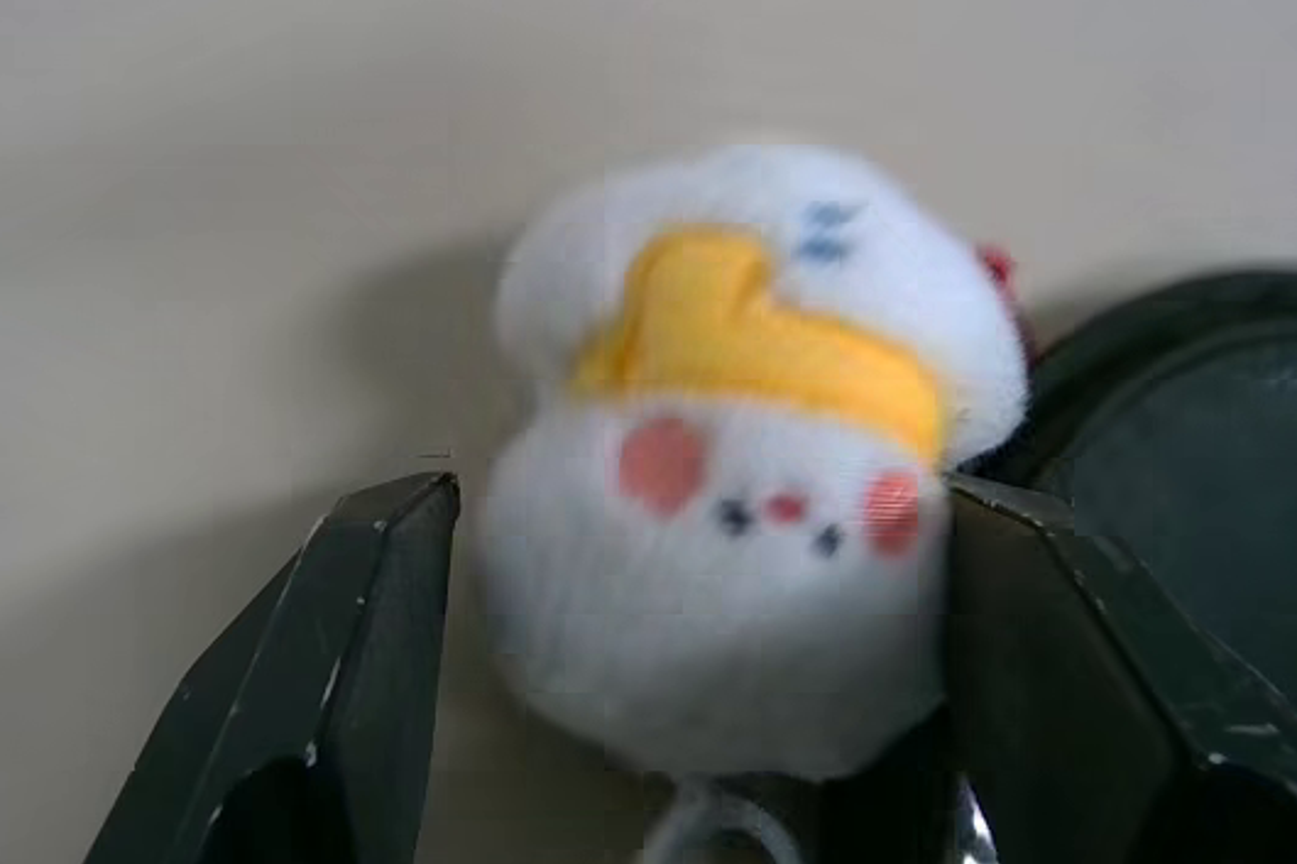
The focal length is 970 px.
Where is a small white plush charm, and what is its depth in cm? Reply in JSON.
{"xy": [737, 544], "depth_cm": 8.5}
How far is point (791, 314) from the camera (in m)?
0.09
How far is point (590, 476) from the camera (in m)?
0.09
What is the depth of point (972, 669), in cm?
9.0
